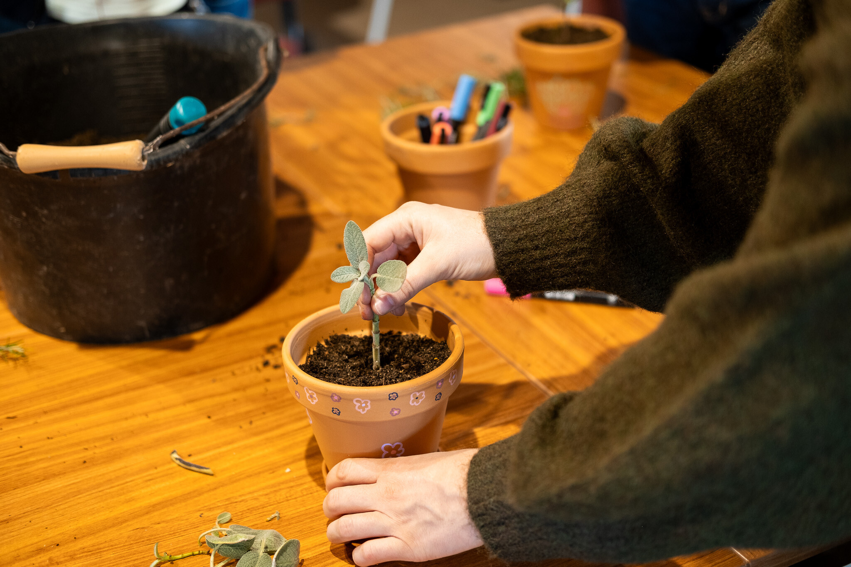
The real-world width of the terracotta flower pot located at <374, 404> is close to 12.3cm.
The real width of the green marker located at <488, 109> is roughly 1.6cm.
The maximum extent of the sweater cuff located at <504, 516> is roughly 8.1cm.
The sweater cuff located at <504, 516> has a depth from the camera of 65.1cm.
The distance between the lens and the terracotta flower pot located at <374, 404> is 69.5cm.
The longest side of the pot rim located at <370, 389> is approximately 12.8cm.
